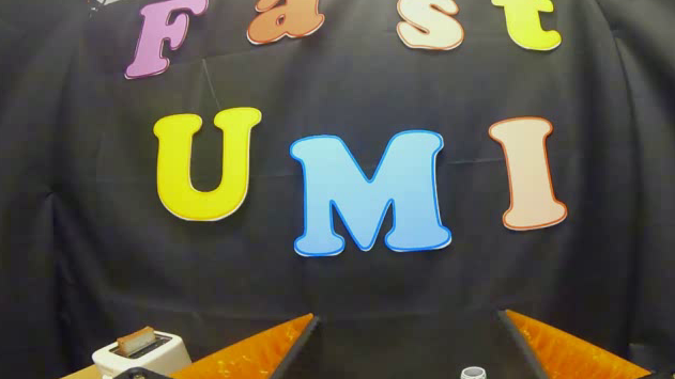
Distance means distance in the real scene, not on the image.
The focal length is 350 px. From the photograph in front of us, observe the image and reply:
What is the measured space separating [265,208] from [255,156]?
133 mm

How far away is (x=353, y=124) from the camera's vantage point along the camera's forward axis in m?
0.747

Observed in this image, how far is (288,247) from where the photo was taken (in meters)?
0.740

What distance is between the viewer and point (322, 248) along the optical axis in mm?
730

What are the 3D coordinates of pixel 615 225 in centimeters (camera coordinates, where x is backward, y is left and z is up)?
(-62.5, -63.7, -10.6)

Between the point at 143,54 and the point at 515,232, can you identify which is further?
the point at 143,54

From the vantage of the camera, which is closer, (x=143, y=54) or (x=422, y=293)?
(x=422, y=293)

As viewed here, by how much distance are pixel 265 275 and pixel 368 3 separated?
78.7cm

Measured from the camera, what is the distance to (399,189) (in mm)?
722

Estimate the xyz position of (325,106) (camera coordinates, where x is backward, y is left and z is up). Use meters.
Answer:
(-0.757, 0.031, 0.210)

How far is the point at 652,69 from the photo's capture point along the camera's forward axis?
0.552 metres

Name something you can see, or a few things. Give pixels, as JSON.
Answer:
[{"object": "white toaster", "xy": [139, 353]}]

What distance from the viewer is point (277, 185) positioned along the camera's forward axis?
75.4 centimetres

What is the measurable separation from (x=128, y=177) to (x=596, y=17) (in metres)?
1.366

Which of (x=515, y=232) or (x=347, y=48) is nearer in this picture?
(x=515, y=232)

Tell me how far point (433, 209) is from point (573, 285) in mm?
401

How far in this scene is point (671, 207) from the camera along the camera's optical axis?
0.516 m

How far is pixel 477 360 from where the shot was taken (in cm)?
66.2
